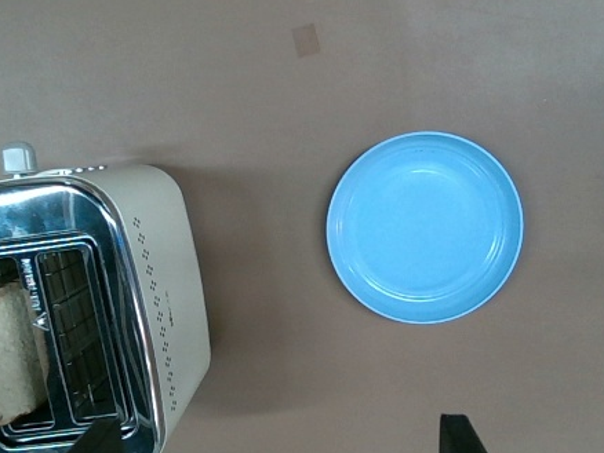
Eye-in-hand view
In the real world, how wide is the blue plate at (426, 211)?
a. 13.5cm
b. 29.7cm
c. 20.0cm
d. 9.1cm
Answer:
c.
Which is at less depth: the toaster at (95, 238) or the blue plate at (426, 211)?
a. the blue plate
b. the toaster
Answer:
b.
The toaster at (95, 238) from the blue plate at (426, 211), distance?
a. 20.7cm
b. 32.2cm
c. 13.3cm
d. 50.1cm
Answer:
b.
